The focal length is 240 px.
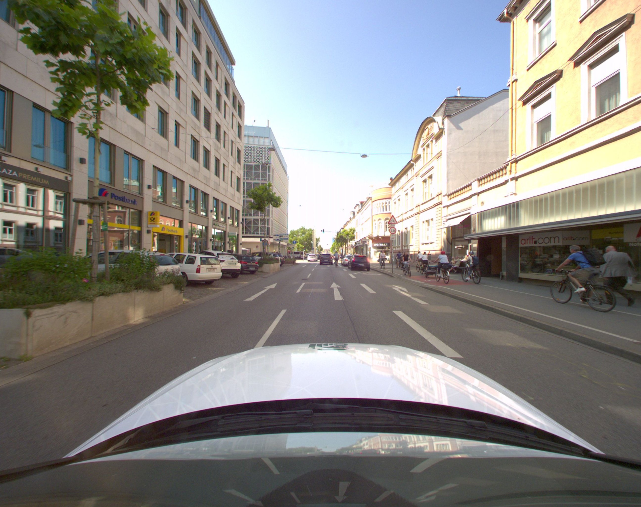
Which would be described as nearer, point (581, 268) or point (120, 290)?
point (120, 290)

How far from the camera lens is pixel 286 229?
7813 cm

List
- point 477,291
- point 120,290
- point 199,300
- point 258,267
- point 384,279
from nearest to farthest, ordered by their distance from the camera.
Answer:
1. point 120,290
2. point 199,300
3. point 477,291
4. point 384,279
5. point 258,267

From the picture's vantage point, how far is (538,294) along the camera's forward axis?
9.06m

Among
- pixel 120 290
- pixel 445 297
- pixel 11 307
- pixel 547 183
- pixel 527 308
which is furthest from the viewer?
pixel 547 183

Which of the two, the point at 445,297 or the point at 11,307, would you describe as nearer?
the point at 11,307

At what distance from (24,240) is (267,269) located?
34.1 m

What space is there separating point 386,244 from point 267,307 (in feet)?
145

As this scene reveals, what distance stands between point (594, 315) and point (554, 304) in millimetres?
1330

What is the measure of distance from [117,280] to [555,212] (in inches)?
663

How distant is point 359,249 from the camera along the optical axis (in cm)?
7030

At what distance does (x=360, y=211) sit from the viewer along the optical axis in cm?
6830

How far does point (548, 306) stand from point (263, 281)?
12.0m

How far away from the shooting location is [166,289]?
6684 mm

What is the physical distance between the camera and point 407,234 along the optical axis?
3030 cm

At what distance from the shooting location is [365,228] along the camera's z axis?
61.4 m

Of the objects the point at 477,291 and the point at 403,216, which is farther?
the point at 403,216

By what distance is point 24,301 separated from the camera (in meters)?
3.78

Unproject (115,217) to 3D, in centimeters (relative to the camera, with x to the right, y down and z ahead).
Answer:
(-4248, -689, 4874)

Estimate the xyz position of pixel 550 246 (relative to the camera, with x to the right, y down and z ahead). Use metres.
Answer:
(11.87, -0.31, 12.61)

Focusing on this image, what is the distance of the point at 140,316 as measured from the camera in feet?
18.9

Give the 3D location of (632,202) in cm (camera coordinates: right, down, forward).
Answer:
(1090, -172, 849)

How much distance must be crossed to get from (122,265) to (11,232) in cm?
3851
